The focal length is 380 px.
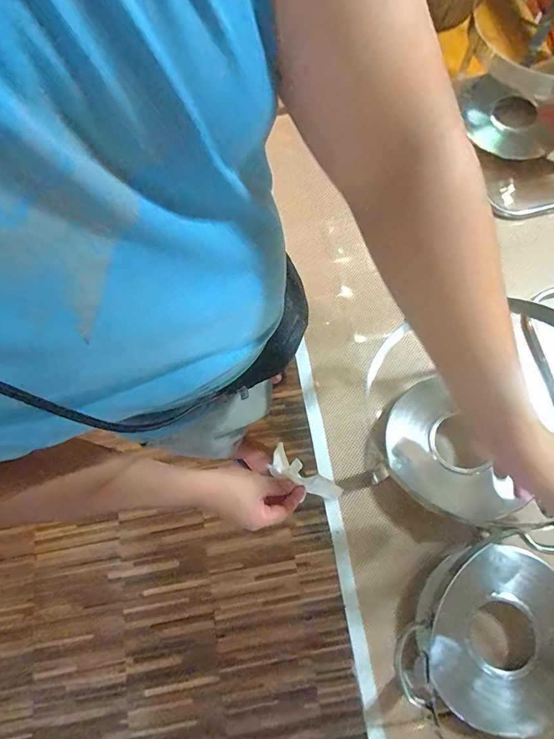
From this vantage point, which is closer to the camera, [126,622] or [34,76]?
[34,76]

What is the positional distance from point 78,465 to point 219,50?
37.9cm

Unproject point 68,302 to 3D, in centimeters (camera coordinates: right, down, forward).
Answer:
(-11.7, -3.6, 22.9)

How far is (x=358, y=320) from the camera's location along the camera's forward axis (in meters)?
0.743

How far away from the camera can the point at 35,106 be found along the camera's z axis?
177 millimetres

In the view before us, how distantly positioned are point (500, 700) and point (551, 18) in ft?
4.486

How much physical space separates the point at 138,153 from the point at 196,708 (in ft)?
4.861

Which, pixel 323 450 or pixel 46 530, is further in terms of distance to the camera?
pixel 46 530

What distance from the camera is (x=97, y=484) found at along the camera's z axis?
1.412ft

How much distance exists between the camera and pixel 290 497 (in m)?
0.537

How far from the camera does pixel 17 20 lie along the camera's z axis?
16.1 cm

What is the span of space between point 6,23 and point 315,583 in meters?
1.365

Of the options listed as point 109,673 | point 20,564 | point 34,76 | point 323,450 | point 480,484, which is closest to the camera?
point 34,76

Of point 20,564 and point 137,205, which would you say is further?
point 20,564

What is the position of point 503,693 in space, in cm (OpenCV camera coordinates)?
(30.9, 44.3, 46.7)

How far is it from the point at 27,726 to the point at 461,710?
1350mm

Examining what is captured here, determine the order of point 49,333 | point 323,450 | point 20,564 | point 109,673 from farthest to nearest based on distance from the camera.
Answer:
point 20,564 → point 109,673 → point 323,450 → point 49,333

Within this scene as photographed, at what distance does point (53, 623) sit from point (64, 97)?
1.544 meters

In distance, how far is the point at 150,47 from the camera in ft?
0.599

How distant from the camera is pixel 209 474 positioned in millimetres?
496

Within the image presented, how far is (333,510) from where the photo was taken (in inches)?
24.37

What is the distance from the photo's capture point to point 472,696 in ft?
1.569

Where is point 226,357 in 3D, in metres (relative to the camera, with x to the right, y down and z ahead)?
(-0.048, -0.009, 0.390)
